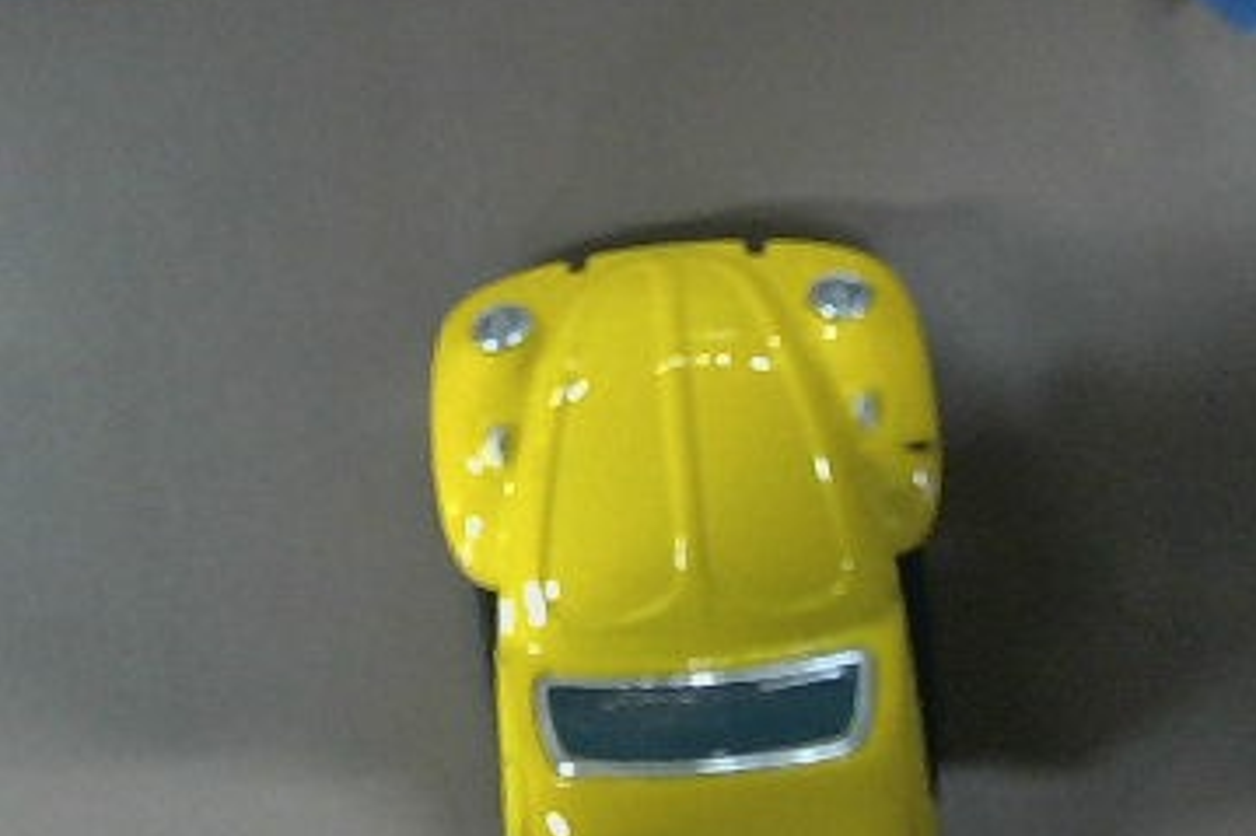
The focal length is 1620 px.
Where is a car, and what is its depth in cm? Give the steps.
Pixel: (687, 431)
Endpoints: (498, 730), (922, 719)
Span in pixels = √((922 - 498)² + (730 - 719)²) = 424 px
Physical span ≈ 3.9 cm
Depth = focal length · physical span / span in pixels = 1620 · 3.9 / 424 = 14.9 cm
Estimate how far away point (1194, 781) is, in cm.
18.0
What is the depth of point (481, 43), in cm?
16.4
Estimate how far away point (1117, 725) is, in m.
0.179
